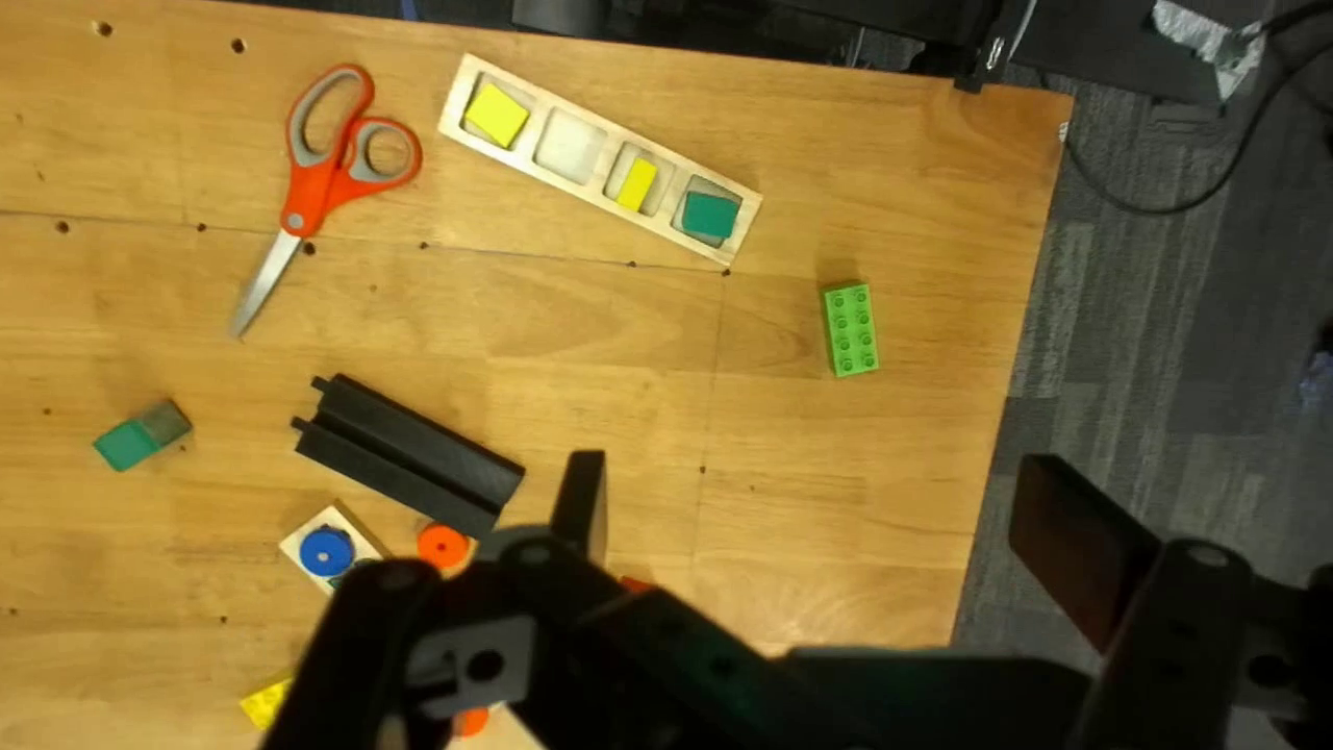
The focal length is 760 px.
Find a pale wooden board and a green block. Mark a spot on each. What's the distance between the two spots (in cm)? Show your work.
Pale wooden board: pixel (544, 105), depth ≈ 50.6 cm
Green block: pixel (854, 355), depth ≈ 55.1 cm
Offset in the image plane ≈ 27.1 cm
Depth offset = 55.1 - 50.6 = 4.5 cm
Straight-line distance = √(offset in the image plane² + depth offset²) = √(27.1² + 4.5²) = 27.5 cm
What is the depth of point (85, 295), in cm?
52.6
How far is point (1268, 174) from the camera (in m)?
1.425
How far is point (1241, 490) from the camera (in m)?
1.605
